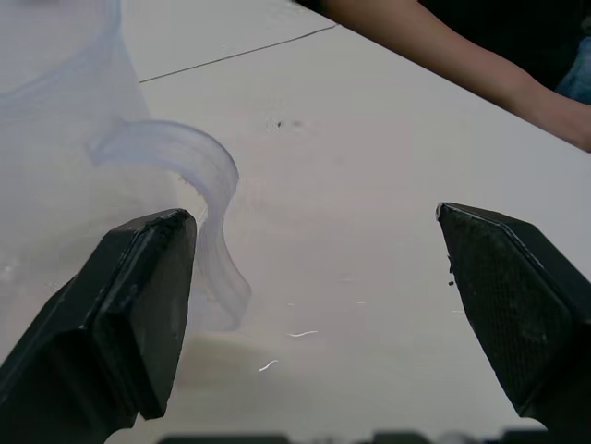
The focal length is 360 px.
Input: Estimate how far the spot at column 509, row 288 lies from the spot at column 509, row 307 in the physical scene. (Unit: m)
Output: My estimate is 0.004 metres.
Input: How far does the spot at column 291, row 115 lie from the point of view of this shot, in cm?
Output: Looks like 25.6 centimetres.
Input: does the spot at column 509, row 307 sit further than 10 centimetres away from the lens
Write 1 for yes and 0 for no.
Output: 0
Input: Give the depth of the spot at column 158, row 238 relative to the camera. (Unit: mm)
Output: Roughly 73 millimetres.
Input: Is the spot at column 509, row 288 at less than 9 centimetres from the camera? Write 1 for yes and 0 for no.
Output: 1
